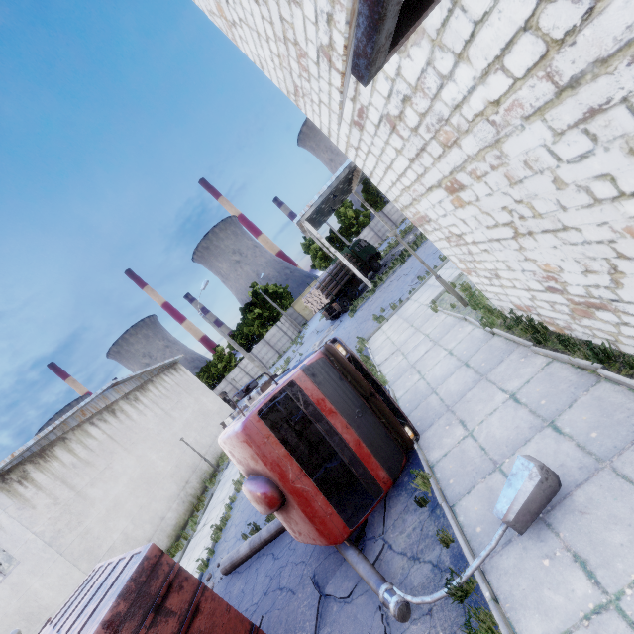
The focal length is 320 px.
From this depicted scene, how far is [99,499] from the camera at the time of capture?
14.9 meters

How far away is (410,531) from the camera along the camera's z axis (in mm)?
5328

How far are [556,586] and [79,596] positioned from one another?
28.4 feet

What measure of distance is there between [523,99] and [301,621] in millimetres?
8088

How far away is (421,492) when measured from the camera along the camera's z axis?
18.9ft

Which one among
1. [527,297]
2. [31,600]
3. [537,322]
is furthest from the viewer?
[31,600]

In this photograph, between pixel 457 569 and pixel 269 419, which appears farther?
pixel 269 419

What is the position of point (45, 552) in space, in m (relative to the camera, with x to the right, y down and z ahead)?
(-10.62, 9.18, 12.38)

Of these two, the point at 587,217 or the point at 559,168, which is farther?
the point at 587,217

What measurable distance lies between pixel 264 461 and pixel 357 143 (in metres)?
6.24

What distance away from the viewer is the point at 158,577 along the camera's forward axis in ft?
14.7

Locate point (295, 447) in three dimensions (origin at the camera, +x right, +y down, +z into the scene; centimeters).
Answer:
(-51, 314, 763)

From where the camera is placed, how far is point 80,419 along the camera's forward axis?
680 inches

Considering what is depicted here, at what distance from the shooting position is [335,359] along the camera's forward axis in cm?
691

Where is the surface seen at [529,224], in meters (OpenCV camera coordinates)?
(2.64, -1.15, 3.95)

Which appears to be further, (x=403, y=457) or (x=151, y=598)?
(x=403, y=457)

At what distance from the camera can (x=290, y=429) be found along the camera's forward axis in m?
7.39

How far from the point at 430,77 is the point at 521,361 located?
209 inches

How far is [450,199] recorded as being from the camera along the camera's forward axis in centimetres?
505

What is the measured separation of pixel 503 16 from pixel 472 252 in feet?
14.2

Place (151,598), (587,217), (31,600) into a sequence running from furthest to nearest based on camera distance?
(31,600), (151,598), (587,217)

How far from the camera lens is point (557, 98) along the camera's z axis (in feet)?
7.84

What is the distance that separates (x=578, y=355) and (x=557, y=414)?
41.4 inches
